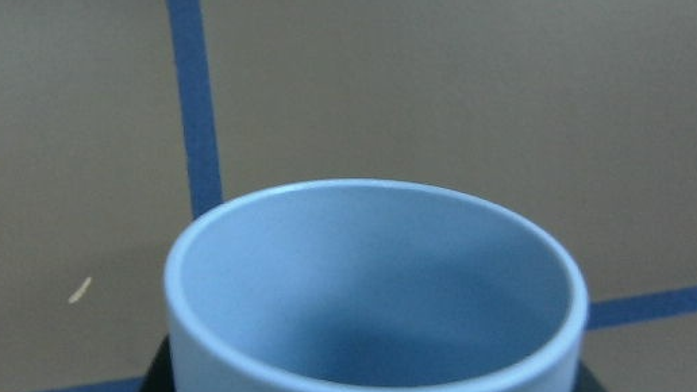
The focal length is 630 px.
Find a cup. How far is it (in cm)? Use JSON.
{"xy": [350, 314], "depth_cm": 15.1}
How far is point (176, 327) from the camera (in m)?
0.12
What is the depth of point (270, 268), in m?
0.15
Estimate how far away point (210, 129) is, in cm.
20.1
